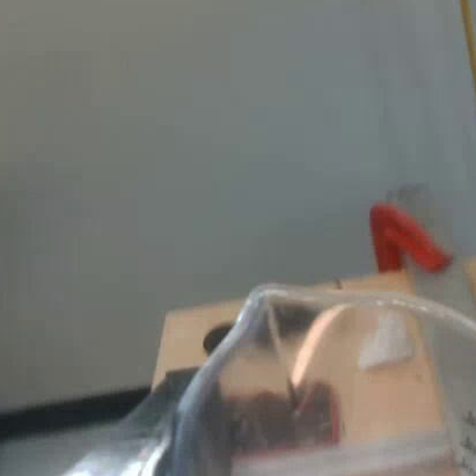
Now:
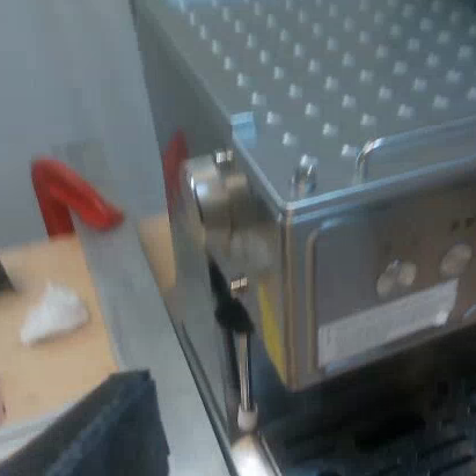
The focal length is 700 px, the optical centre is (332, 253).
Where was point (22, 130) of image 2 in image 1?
[347, 163]
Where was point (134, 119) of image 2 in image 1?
[446, 153]
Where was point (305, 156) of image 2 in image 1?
out of view
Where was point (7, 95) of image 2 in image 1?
[338, 132]
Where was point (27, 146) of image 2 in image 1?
[350, 177]
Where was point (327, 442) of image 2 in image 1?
out of view
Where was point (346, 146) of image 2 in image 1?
out of view
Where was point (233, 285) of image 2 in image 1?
out of view
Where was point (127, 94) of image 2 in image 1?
[442, 129]
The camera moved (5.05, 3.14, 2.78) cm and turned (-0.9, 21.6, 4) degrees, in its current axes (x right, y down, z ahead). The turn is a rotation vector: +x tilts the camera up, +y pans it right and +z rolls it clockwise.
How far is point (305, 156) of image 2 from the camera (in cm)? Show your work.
In image 1: out of view, so can't triangulate
Depth by eye ≈ 27.2 cm
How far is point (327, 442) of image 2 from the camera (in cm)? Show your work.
In image 1: out of view, so can't triangulate
Depth by eye ≈ 48.5 cm
